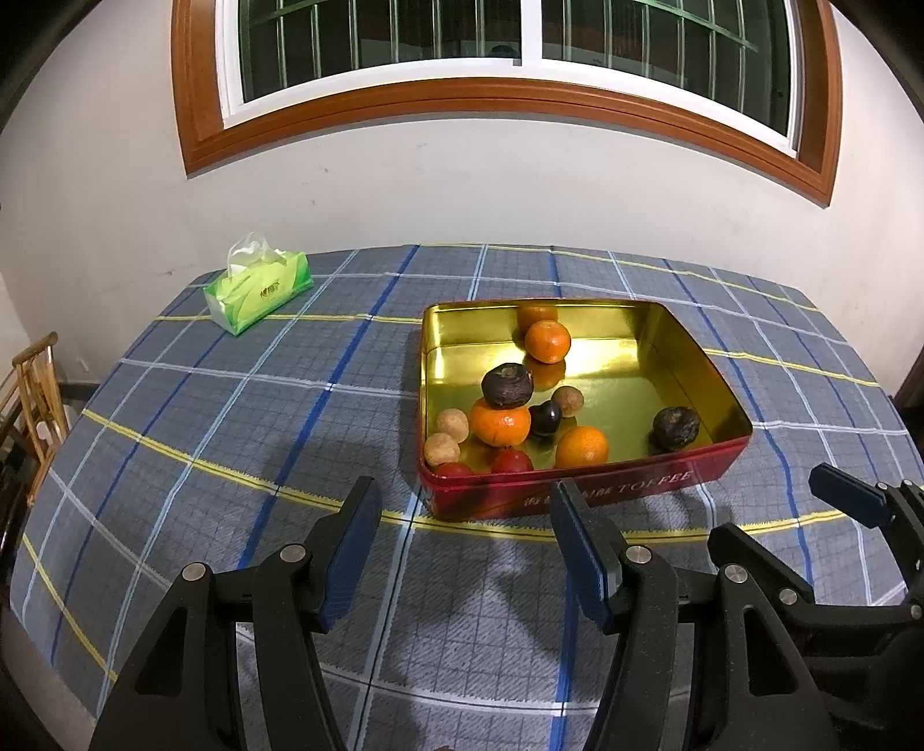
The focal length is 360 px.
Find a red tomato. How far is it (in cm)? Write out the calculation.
Pixel: (511, 460)
Endpoints: (494, 460), (530, 460)
Span in the image = 530 - 494 = 36 px
Physical span ≈ 2.3 cm
Depth = focal length · physical span / span in the image = 360 · 2.3 / 36 = 23.0 cm
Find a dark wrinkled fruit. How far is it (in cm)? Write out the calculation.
Pixel: (505, 387)
Endpoints: (483, 394), (531, 378)
Span in the image = √((531 - 483)² + (394 - 378)²) = 51 px
Physical span ≈ 3.3 cm
Depth = focal length · physical span / span in the image = 360 · 3.3 / 51 = 23.3 cm
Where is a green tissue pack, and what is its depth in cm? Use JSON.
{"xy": [261, 277], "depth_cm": 37.5}
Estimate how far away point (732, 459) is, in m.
0.20
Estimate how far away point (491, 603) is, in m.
0.18
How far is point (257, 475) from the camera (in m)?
0.24
